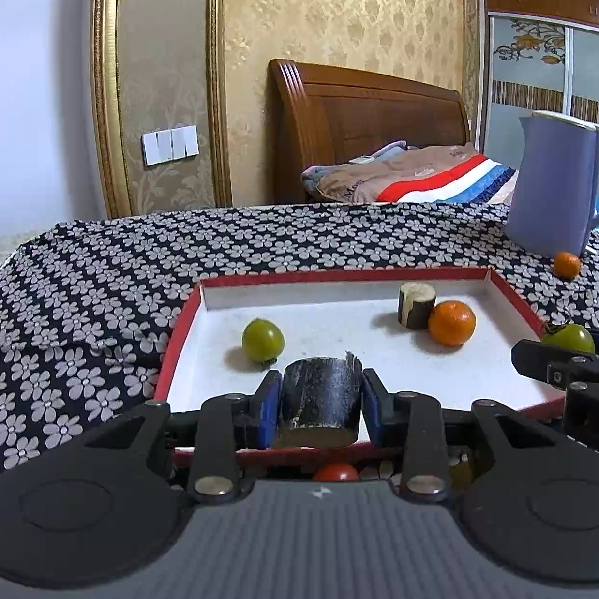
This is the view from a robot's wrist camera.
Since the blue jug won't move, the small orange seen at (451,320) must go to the right in the image to meet it.
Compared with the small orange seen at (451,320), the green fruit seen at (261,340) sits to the left in the photo.
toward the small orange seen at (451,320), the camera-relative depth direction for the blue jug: closer
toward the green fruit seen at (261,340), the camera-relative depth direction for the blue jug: closer
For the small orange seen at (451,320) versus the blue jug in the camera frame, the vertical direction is down.
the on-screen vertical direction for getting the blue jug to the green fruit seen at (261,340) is down
